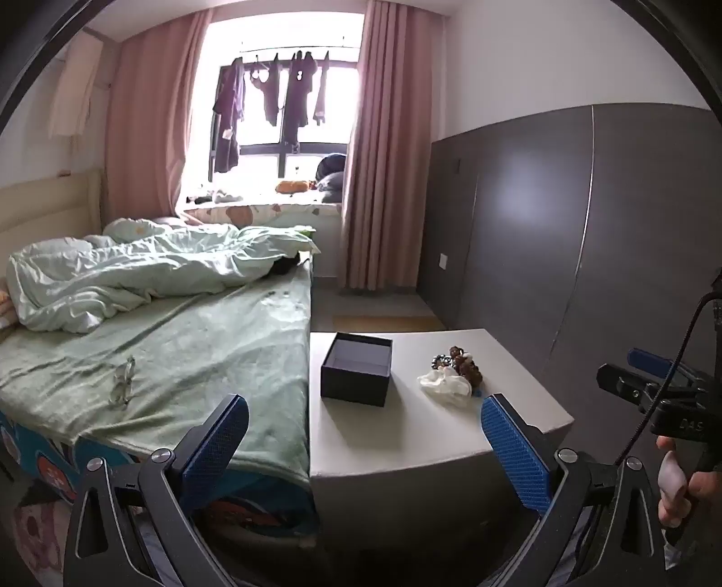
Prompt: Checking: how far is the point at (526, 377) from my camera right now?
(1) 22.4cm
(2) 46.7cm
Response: (2) 46.7cm

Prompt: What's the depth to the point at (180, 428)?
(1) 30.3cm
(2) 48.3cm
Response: (1) 30.3cm

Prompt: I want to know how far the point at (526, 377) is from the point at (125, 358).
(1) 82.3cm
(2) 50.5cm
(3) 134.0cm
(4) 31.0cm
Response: (1) 82.3cm

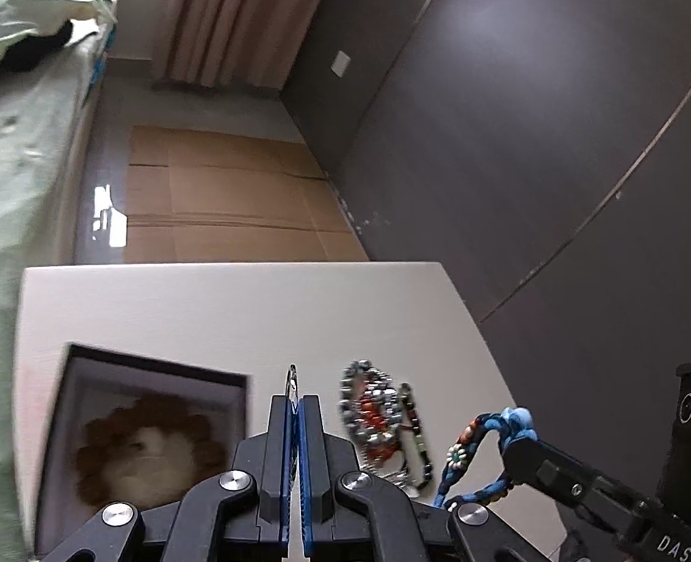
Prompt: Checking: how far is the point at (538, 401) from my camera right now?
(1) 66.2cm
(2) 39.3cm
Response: (1) 66.2cm

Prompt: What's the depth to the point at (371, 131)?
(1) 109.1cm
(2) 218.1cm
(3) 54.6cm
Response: (1) 109.1cm

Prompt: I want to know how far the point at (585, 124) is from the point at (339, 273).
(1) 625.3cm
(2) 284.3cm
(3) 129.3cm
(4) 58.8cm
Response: (4) 58.8cm

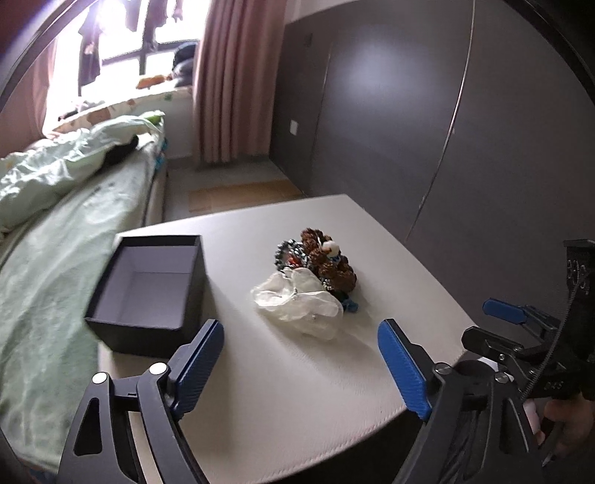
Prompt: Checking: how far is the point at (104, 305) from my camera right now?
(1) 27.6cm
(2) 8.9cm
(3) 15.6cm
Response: (3) 15.6cm

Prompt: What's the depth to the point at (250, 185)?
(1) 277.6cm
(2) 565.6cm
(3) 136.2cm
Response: (3) 136.2cm

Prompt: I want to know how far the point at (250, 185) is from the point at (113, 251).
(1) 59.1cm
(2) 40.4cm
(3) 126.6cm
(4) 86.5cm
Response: (3) 126.6cm

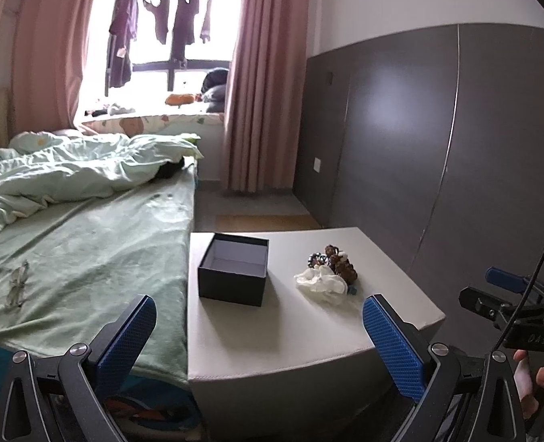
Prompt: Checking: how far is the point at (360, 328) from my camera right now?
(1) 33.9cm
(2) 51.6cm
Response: (1) 33.9cm

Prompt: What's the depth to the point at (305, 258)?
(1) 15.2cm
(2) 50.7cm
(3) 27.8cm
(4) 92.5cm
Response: (2) 50.7cm

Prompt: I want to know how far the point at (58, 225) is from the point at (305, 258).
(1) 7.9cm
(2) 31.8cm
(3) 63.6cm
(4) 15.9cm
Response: (3) 63.6cm

